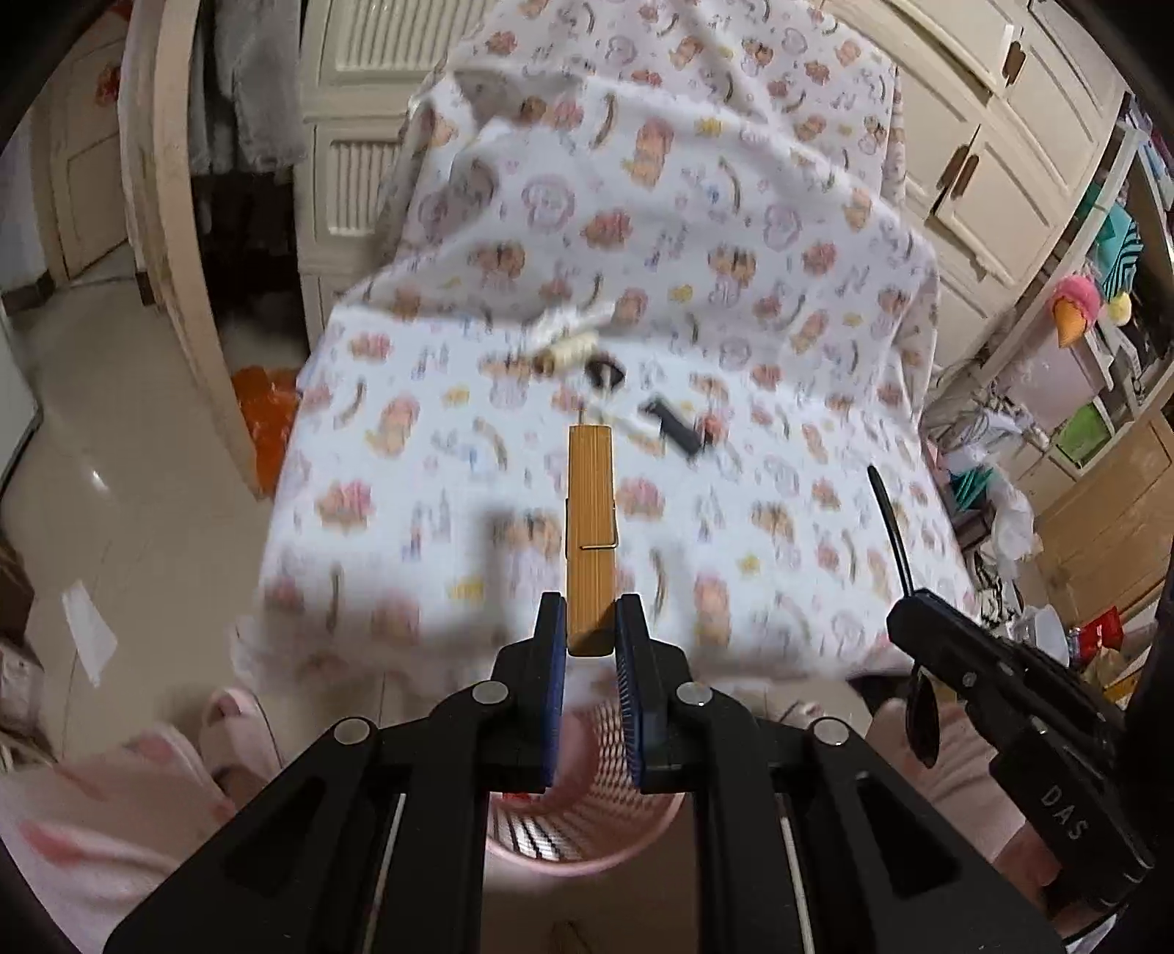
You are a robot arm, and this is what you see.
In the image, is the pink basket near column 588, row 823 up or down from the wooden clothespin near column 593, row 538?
down

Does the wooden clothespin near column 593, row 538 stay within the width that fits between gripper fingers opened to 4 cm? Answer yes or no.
yes

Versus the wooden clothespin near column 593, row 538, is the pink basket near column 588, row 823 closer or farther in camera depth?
farther

